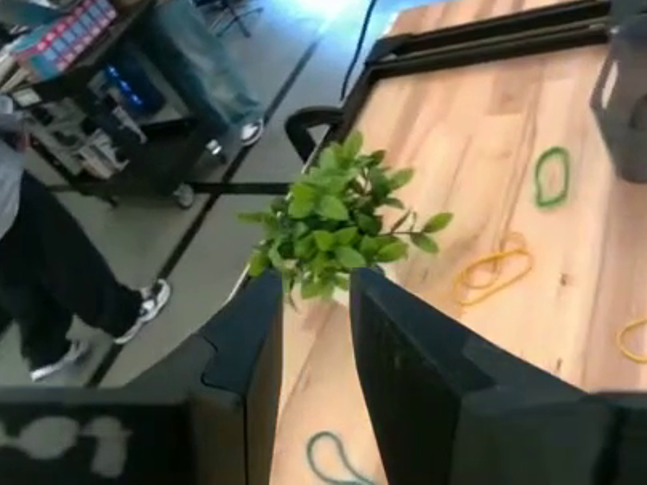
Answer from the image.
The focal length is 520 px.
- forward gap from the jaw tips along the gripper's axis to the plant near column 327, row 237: 0.272 meters
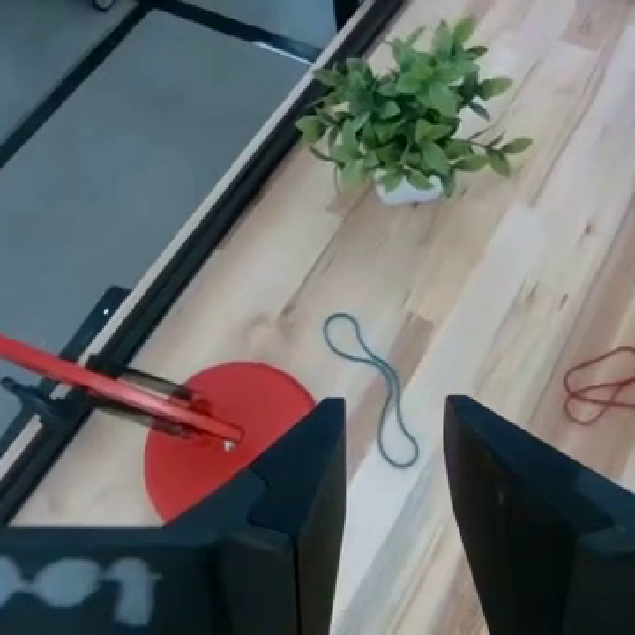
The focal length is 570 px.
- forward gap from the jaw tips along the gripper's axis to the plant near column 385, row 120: 0.377 meters
